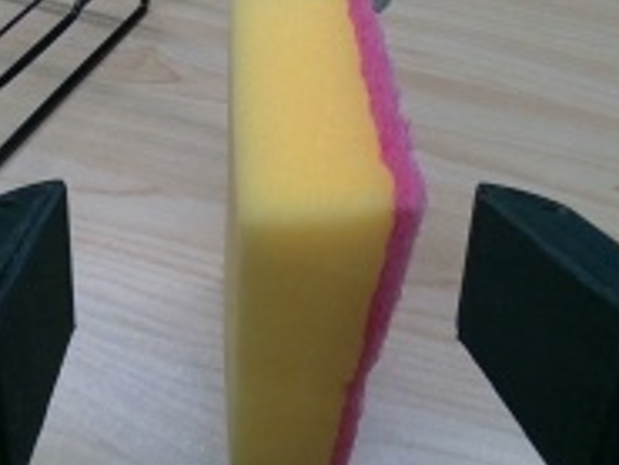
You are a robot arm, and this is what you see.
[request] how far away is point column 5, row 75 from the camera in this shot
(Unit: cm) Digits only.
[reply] 27.2
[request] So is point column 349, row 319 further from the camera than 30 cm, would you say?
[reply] no
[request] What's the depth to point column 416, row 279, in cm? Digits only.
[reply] 24.4
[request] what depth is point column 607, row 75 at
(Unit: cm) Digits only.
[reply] 32.3
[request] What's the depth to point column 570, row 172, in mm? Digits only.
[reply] 282
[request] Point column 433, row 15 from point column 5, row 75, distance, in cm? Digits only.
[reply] 19.4
